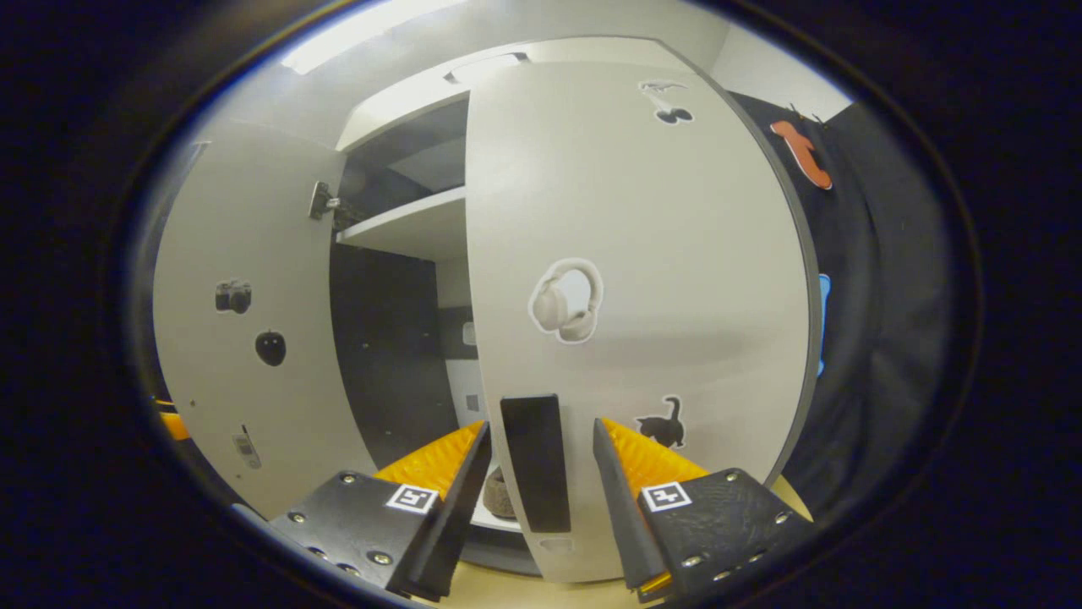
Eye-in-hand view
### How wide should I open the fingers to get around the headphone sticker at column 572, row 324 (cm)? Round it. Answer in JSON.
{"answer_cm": 4}

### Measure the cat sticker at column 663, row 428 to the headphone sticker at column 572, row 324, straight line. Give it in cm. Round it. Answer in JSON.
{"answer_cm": 11}

